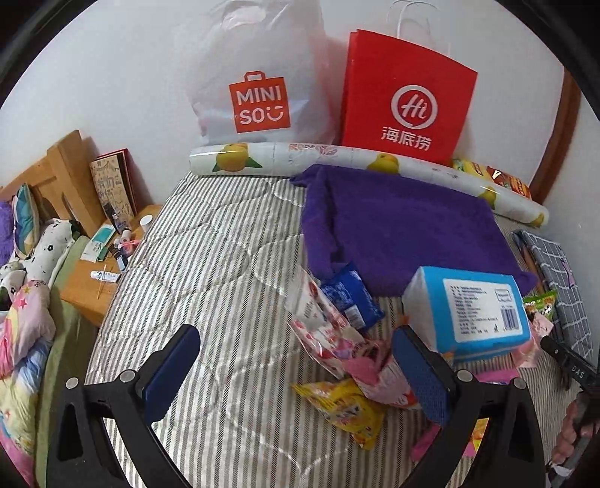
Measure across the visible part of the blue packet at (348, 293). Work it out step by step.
Physical size ~ 5.9 cm
Edge pixels: (335, 274), (371, 327)
Size in the image = sqrt((371 - 335)**2 + (327 - 274)**2) = 64 px
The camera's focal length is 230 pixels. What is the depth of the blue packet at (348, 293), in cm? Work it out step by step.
Depth = focal length * physical size / size in the image = 230 * 5.9 / 64 = 21.2 cm
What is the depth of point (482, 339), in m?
0.149
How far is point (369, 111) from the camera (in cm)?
30.9
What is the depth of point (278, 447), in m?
0.146
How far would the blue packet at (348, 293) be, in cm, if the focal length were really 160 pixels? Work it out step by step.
Depth = focal length * physical size / size in the image = 160 * 5.9 / 64 = 14.8 cm
